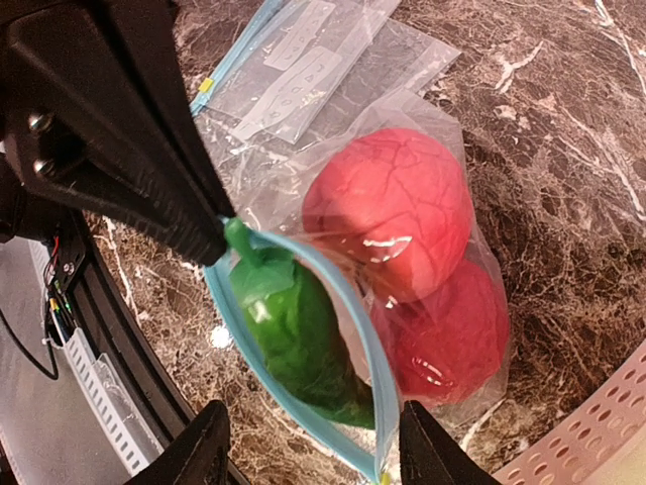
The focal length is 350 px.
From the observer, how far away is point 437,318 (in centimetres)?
12.8

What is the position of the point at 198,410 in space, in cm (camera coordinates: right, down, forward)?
(-9.3, 13.5, 24.7)

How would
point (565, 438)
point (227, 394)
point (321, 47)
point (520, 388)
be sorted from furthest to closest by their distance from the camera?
point (321, 47) > point (227, 394) > point (520, 388) > point (565, 438)

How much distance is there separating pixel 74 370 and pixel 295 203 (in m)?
0.32

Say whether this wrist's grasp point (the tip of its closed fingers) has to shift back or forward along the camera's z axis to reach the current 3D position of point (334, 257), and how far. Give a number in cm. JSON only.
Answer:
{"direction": "forward", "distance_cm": 2.4}

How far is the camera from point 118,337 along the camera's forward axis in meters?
0.29

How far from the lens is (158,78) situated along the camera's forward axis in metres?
0.07

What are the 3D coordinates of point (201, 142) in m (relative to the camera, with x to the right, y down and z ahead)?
(-0.029, -0.026, 0.085)

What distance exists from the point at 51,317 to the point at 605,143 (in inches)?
23.14

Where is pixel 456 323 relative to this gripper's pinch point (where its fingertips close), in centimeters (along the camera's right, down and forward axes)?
(5.8, -1.9, 3.6)

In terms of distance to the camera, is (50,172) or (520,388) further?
(520,388)

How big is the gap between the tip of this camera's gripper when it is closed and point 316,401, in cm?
1.1

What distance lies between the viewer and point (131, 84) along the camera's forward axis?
0.07 meters

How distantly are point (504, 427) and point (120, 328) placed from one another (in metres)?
0.33

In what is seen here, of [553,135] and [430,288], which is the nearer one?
[430,288]

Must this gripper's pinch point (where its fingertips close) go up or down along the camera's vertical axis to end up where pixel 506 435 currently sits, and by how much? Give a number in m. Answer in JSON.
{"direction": "down", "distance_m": 0.068}

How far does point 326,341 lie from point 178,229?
51 millimetres

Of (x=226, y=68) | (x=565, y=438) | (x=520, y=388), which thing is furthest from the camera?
(x=226, y=68)

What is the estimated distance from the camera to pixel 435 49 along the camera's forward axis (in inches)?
9.07

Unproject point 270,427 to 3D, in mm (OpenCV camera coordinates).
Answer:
(-31, 133, 224)

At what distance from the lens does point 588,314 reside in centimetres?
16.5

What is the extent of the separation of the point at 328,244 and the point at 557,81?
0.745 feet

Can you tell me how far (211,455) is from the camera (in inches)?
2.96

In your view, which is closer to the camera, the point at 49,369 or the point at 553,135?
the point at 553,135

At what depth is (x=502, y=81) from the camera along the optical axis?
20.9 cm

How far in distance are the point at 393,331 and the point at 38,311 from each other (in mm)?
461

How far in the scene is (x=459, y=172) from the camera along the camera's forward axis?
120mm
